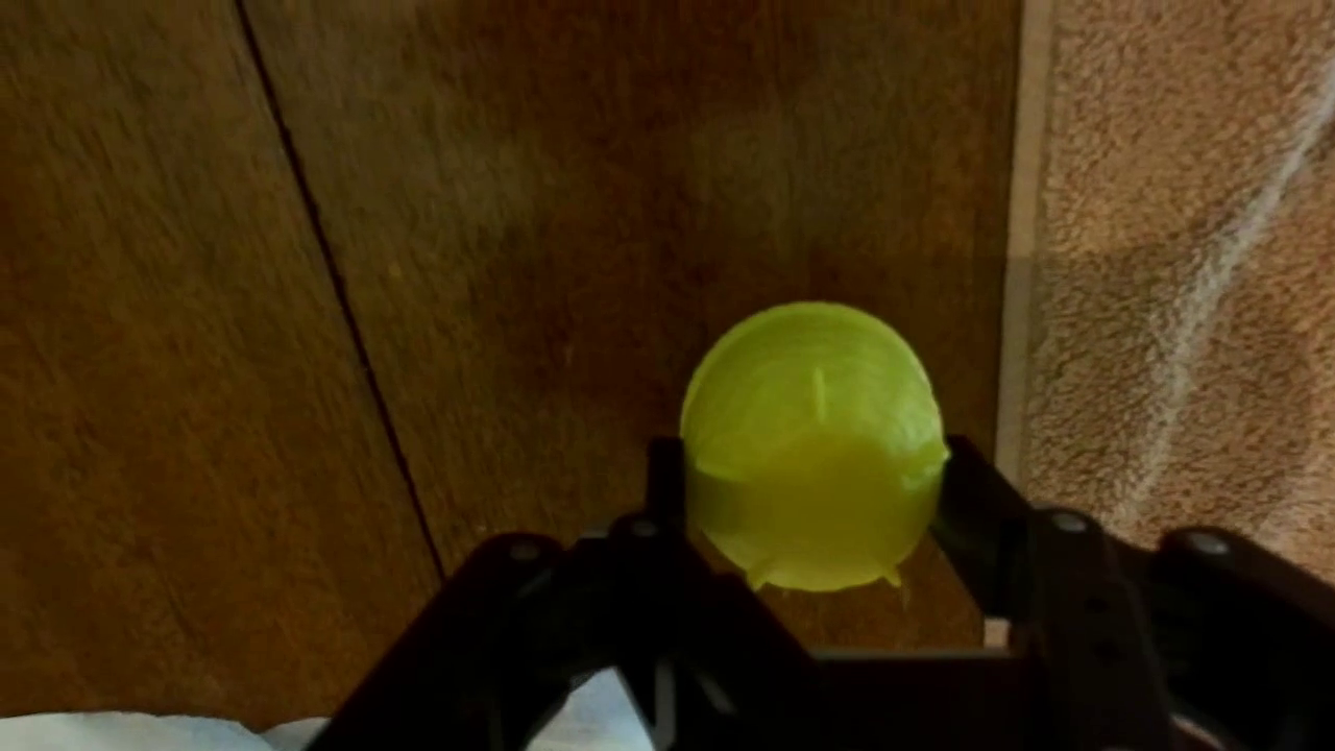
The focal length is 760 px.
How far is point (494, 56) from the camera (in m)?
0.14
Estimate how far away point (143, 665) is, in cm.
18.9
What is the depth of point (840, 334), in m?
0.15
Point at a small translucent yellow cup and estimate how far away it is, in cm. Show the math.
Position in the image: (814, 436)
Edge pixels: (803, 303), (826, 590)
Span in pixels = √((826 − 803)² + (590 − 303)²) = 288 px
Real span ≈ 5.6 cm
Distance from the camera = focal length × real span / span in pixels = 760 × 5.6 / 288 = 14.8 cm
